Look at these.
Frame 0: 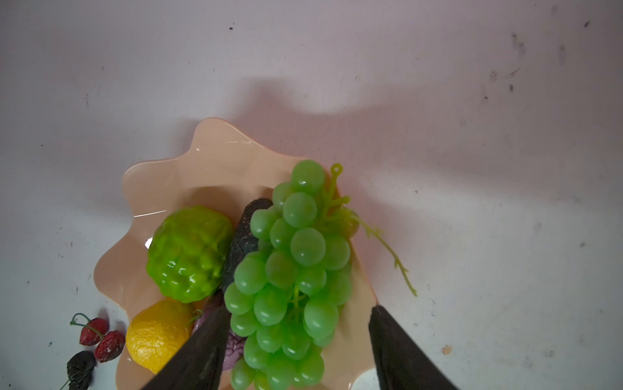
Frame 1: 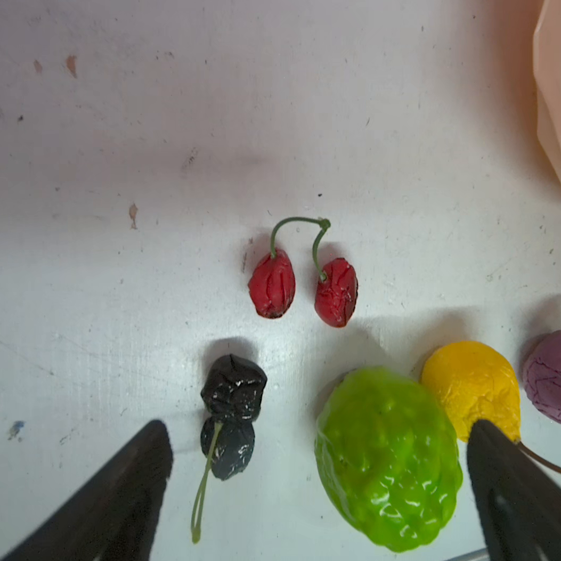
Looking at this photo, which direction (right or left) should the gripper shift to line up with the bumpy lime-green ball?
right
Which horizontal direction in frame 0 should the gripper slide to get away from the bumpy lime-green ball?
right
